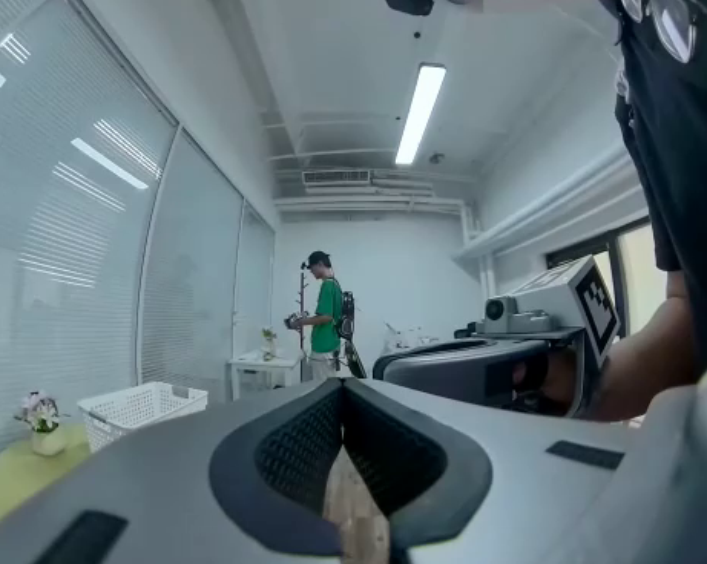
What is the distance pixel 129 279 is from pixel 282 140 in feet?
8.919

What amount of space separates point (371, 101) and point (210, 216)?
2125mm

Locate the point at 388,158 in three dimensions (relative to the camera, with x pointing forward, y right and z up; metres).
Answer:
(3.076, 0.530, 1.787)

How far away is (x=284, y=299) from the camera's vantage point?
326.9cm

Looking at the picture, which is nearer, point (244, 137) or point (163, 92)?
point (163, 92)

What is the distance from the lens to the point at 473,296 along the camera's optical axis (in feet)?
11.099

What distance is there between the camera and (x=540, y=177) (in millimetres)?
2022

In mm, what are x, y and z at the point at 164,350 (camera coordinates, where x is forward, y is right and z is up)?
(1135, -1133, -436)

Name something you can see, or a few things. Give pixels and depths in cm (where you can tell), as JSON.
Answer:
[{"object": "small white side table", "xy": [261, 365], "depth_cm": 189.2}, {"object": "round yellow-green tabletop", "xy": [22, 483]}, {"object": "green shirt", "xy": [330, 308]}]

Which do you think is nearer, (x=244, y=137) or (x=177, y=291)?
(x=177, y=291)

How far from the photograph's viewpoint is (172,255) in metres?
1.220

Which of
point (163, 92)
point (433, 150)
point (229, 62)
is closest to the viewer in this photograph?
point (163, 92)

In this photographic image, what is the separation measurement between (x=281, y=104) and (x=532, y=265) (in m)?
3.476

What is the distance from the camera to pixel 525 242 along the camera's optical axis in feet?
8.264

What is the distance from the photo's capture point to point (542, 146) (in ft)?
6.277

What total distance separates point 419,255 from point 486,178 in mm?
1540

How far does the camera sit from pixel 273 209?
3.156 metres

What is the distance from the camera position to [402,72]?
1.795 meters
